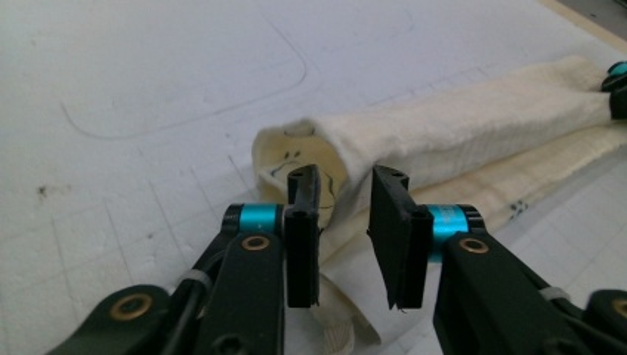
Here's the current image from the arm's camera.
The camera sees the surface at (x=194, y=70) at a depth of 20cm.
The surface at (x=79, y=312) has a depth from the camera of 12cm.
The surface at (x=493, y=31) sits 31cm from the camera.
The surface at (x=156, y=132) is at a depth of 17cm.
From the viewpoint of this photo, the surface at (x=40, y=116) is 16cm away.
